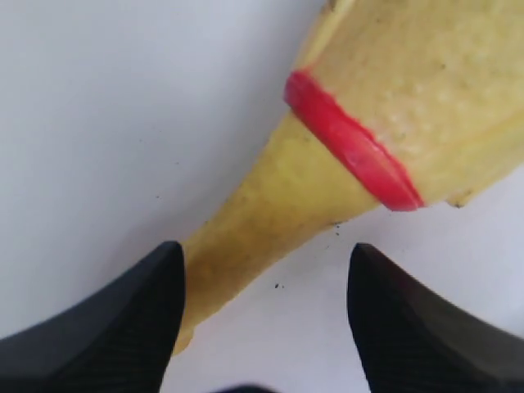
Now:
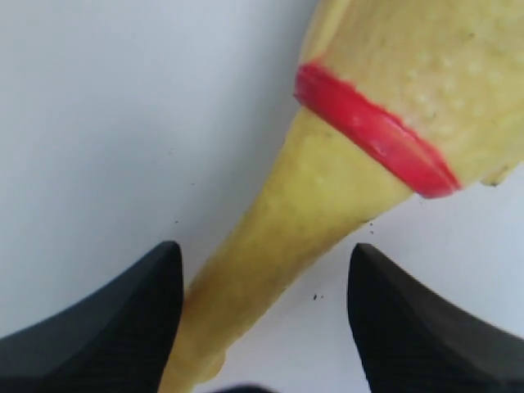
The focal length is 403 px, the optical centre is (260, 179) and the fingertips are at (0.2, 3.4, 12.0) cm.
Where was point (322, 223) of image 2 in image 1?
[294, 221]
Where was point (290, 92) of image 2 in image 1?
[279, 94]
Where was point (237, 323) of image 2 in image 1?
[202, 304]
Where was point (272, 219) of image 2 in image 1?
[248, 211]
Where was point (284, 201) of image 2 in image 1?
[261, 195]
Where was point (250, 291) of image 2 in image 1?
[217, 275]
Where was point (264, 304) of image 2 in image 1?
[232, 288]
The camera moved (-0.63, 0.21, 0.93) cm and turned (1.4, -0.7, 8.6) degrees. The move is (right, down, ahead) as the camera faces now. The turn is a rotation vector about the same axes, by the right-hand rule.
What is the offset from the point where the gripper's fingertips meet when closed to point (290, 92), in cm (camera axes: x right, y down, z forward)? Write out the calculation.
Same point in image 1: (279, 94)
Lens distortion: small
Without the rotation = (279, 94) rotated by (-1.4, 0.7, -8.6) degrees = (272, 102)
Disparity in x = 272 - 290 = -18 px
Pixels from centre = 272 - 260 = 12 px
Depth = (focal length * move right - pixels from centre * move ahead) / disparity = (403 * (-0.63) - 12 * 0.93) / (-18) = (-253.89 - 11.16) / (-18) = -265.05 / (-18) = 14.7 cm
Right of the camera = (x - centre x) * depth / focal length = (290 - 260) * 14.7 / 403 = 1.1 cm
Down from the camera = (y - centre y) * depth / focal length = (92 - 179) * 14.7 / 403 = -3.2 cm
From the fingertips = (right, down, depth) - fingertips = (1.1, -3.2, 14.7) - (0.2, 3.4, 12.0) = (0.9, -6.6, 2.7) cm
Between the fingers? no
